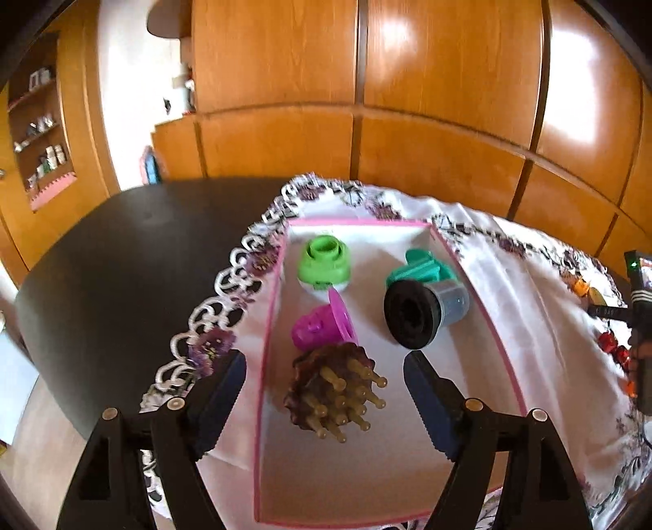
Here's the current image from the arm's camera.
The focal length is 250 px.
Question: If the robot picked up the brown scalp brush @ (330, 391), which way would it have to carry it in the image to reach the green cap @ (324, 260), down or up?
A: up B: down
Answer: A: up

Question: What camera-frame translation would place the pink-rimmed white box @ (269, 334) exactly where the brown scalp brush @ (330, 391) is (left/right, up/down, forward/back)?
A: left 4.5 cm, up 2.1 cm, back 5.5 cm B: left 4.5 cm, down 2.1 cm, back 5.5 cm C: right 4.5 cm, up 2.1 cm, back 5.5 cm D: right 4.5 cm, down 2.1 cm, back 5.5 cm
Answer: D: right 4.5 cm, down 2.1 cm, back 5.5 cm

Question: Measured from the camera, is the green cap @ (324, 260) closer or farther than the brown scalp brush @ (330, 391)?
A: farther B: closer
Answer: A: farther

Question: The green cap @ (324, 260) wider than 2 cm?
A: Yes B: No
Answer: A: Yes

